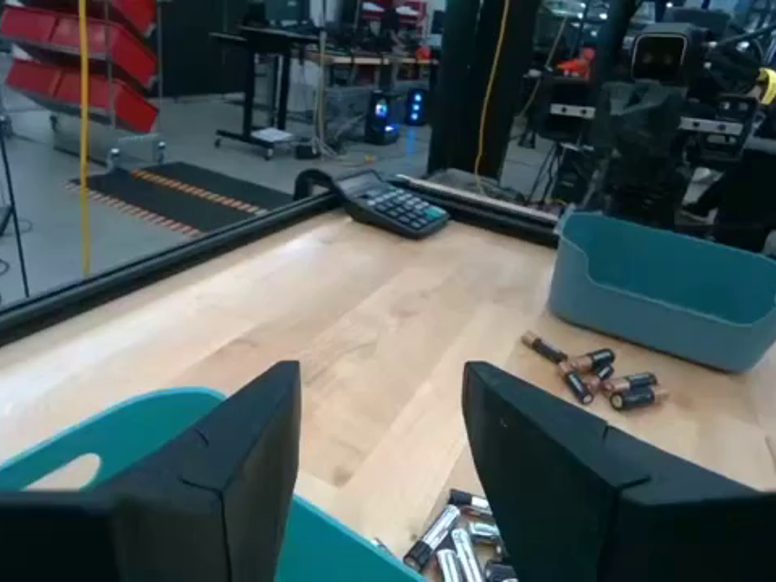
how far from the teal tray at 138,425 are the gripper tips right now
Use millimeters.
That's about 144 mm.
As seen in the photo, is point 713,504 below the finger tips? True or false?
True.
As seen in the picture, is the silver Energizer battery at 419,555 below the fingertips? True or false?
True.
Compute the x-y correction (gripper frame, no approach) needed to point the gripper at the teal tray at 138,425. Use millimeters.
The alignment correction needed for the teal tray at 138,425 in the gripper frame is 94 mm to the left and 67 mm down.
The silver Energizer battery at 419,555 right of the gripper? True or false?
true
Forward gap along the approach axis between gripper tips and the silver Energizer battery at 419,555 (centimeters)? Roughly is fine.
The silver Energizer battery at 419,555 is 10 cm ahead.
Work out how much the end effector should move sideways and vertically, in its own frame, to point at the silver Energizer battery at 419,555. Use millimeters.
It's 26 mm to the right and 146 mm down.
